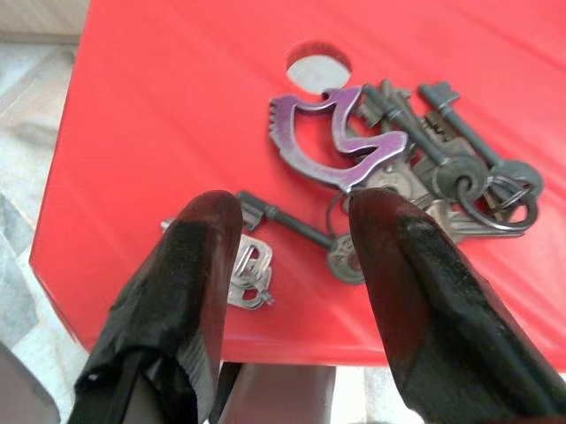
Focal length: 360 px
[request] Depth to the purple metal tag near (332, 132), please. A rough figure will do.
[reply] Approx. 15 cm.
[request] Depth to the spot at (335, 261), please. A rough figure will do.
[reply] Approx. 12 cm.
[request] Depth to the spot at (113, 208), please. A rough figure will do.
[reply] Approx. 15 cm.
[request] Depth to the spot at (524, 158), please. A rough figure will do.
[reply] Approx. 14 cm.
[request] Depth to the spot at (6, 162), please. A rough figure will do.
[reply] Approx. 75 cm.
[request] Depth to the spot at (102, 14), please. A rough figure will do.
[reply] Approx. 19 cm.
